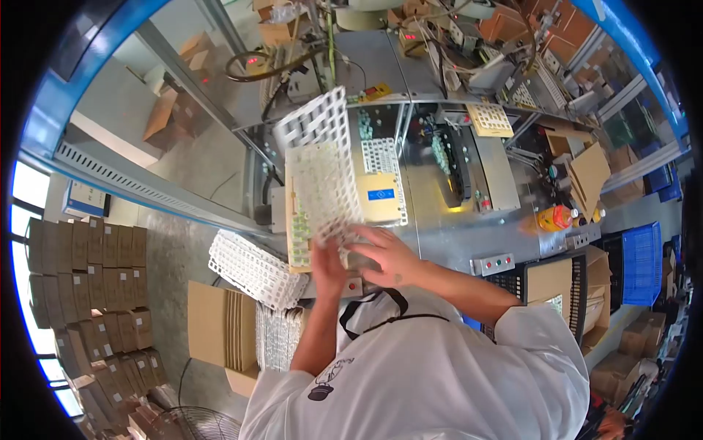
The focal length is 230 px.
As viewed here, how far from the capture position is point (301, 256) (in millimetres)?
528

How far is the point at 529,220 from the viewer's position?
0.746m

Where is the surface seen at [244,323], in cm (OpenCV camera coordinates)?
(-50.7, 45.0, 85.7)

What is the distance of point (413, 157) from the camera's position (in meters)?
0.807

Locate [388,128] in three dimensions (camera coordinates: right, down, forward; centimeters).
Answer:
(12.5, -37.6, 82.5)

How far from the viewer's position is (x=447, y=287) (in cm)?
36.6

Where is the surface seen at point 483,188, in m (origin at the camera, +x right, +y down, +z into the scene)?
(0.459, -0.128, 0.716)

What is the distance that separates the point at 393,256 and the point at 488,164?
564 mm

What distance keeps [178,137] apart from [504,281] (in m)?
2.741

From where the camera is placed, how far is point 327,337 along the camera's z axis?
0.399m

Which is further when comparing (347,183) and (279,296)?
(279,296)

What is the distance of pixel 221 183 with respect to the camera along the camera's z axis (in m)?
1.416

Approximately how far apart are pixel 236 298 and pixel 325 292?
687 millimetres

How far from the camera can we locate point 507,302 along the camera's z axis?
32.9 cm

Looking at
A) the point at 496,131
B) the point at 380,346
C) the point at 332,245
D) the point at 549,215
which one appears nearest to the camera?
the point at 380,346

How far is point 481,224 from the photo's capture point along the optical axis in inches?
29.83

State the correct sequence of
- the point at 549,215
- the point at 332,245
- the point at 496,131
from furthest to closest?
the point at 549,215, the point at 496,131, the point at 332,245

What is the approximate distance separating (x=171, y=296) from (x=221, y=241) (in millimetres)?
1417

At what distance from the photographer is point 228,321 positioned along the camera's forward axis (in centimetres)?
82.5

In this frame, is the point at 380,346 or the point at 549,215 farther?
the point at 549,215

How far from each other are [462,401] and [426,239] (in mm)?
619

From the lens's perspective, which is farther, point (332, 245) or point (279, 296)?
point (279, 296)

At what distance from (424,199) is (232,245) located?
2.251 ft
